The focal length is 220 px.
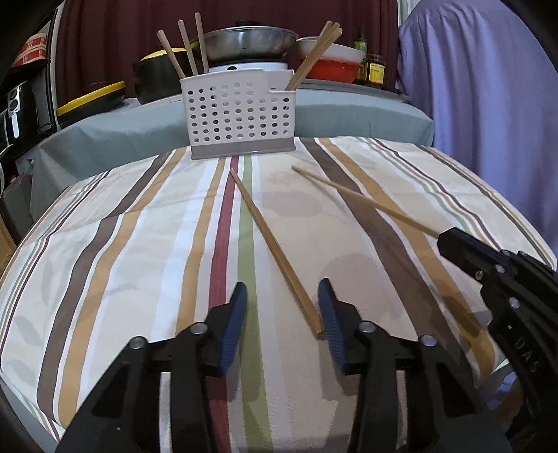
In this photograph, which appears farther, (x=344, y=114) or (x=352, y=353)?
(x=344, y=114)

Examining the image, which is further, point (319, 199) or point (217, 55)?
point (217, 55)

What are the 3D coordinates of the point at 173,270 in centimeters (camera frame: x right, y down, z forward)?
(-8.4, 2.8, 15.0)

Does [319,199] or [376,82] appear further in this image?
[376,82]

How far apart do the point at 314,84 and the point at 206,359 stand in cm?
63.1

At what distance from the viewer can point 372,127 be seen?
0.490 meters

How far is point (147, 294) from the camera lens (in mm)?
132

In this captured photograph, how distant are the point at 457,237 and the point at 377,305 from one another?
70 millimetres

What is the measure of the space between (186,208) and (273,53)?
51.8 cm

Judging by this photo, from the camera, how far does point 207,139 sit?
32.0cm

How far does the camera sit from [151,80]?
418 mm

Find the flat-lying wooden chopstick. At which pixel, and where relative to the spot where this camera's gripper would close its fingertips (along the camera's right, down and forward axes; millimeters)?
(276, 249), offset (-4, -23, 35)

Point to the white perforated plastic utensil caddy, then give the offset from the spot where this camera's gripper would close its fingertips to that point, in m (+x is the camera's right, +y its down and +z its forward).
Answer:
(241, 117), offset (-0.064, -0.222, 0.169)

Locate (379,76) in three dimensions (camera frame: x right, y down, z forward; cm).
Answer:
(32.7, -52.7, 51.0)

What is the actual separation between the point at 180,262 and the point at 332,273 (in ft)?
0.389

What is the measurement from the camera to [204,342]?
7.3 cm

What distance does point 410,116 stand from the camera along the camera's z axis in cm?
46.9

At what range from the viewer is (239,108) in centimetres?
28.9

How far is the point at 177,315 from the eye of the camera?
12.1cm
